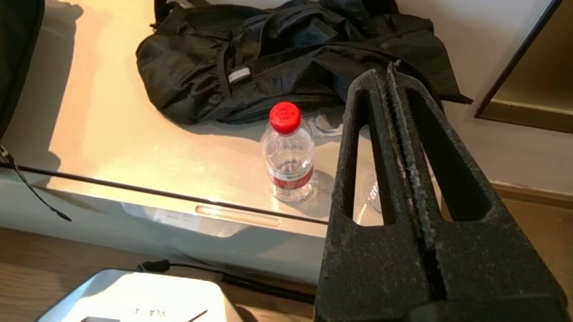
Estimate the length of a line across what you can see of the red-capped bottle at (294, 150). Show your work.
Real size ≈ 5.7 cm
Endpoints: (265, 157), (314, 146)
Size in the image = √((314 − 265)² + (157 − 146)²) = 50 px
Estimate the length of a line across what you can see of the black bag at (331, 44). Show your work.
Real size ≈ 43.9 cm
Endpoints: (136, 57), (437, 38)
Size in the image = √((437 − 136)² + (57 − 38)²) = 302 px
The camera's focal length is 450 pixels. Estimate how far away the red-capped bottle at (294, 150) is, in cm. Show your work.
Depth = focal length × real size / size in the image = 450 × 5.7 / 50 = 51.3 cm
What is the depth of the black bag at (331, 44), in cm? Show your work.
Depth = focal length × real size / size in the image = 450 × 43.9 / 302 = 65.4 cm
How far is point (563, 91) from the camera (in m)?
0.908
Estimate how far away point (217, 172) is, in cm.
64.1
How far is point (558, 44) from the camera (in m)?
0.767
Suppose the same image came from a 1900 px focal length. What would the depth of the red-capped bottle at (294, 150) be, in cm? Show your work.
Depth = focal length × real size / size in the image = 1900 × 5.7 / 50 = 216.6 cm
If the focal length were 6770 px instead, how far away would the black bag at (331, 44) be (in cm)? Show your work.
Depth = focal length × real size / size in the image = 6770 × 43.9 / 302 = 984.1 cm
